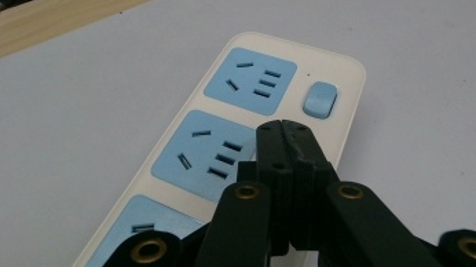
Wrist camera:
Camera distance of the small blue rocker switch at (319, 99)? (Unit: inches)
It's roughly 5.0 in from the lens.
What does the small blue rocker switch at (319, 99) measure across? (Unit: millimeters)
I'd say 11 mm.
